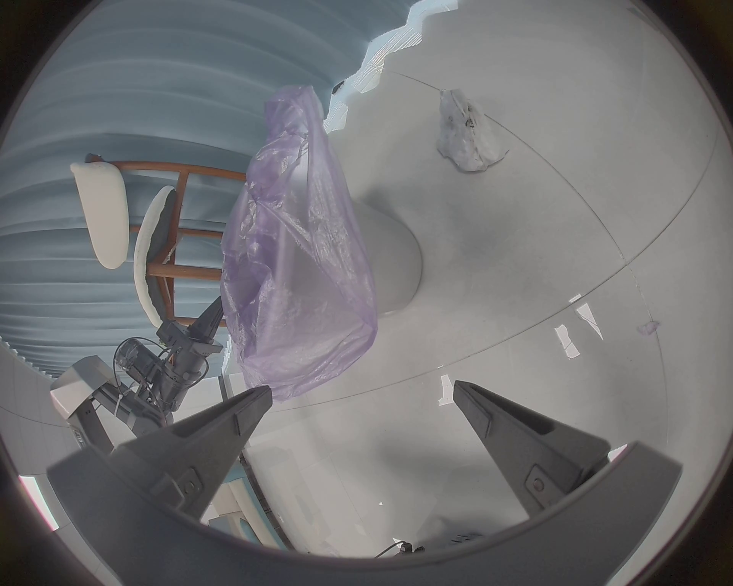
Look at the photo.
So which is further, point (x=263, y=377) or point (x=503, y=147)? Answer: point (x=503, y=147)
I want to know how far point (x=444, y=211) is from the camera. [centimetres] Digits only. Answer: 28.6
I'm trying to tell which is farther from the camera, point (x=467, y=253) or point (x=417, y=304). Answer: point (x=417, y=304)
Can you estimate how far point (x=444, y=211) is from point (x=467, y=253), in centimetres? Digits only. Answer: 7.7
Please compute the straight-line distance between point (x=263, y=377) and point (x=417, y=304). [centimetres] Digits only. Answer: 25.2
Say which is more distant from the camera: point (x=207, y=403) or point (x=544, y=241). Answer: point (x=207, y=403)
